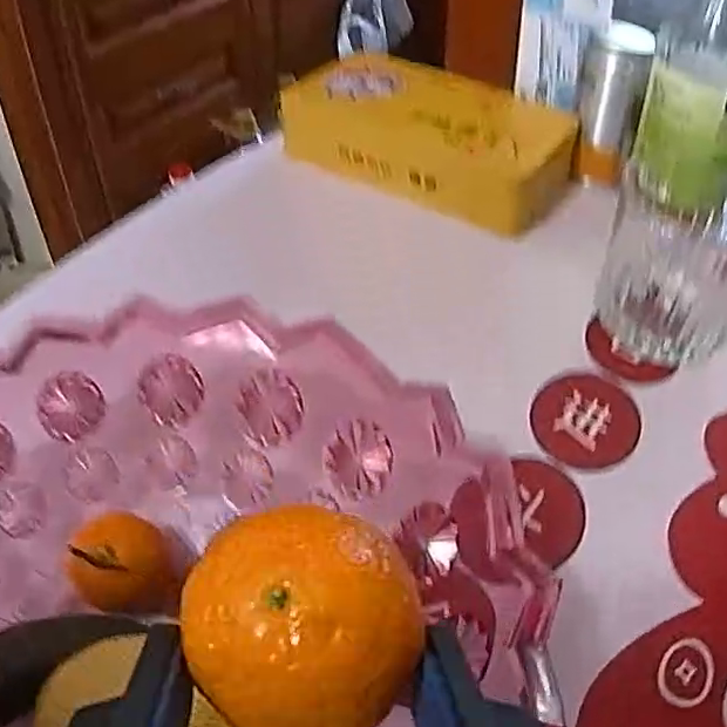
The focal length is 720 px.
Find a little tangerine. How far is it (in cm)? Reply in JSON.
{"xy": [300, 610], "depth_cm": 10.1}
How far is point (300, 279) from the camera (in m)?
0.396
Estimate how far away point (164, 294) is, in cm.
39.5
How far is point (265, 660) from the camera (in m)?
0.100
